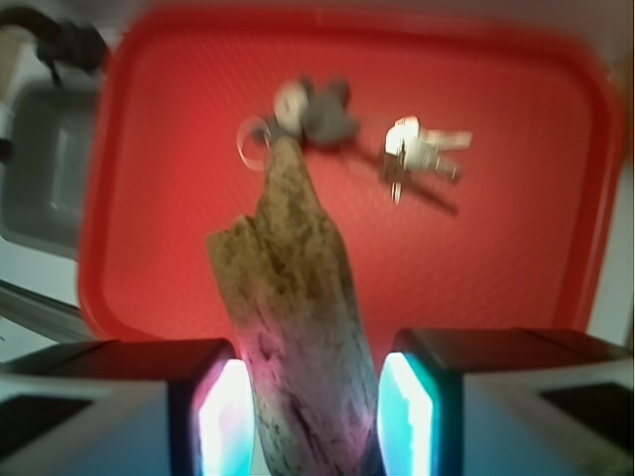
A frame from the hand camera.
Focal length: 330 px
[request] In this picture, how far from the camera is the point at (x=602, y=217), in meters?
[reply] 0.194m.
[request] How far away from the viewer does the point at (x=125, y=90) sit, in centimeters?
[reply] 26.1cm.
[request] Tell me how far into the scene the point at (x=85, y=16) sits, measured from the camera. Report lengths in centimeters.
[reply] 26.5cm.
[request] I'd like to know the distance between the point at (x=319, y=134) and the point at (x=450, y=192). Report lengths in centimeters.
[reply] 9.9cm.
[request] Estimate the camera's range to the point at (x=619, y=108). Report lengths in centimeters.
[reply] 18.7cm.
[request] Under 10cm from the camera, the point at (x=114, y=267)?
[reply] Nope.
